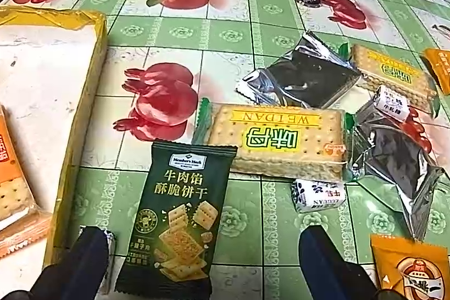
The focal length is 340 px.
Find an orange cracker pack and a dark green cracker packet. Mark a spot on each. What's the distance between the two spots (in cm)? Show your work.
Orange cracker pack: at (412, 268), depth: about 17.0 cm
Dark green cracker packet: at (171, 244), depth: about 17.3 cm
Gap across the image: about 14.9 cm
Depth gap = 17.3 - 17.0 = 0.3 cm
Total distance = sqrt(gap across the image^2 + depth gap^2) = sqrt(14.9^2 + 0.3^2) = 14.9 cm
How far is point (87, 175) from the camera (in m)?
0.21
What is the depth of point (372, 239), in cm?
19.1
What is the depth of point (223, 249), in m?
0.19
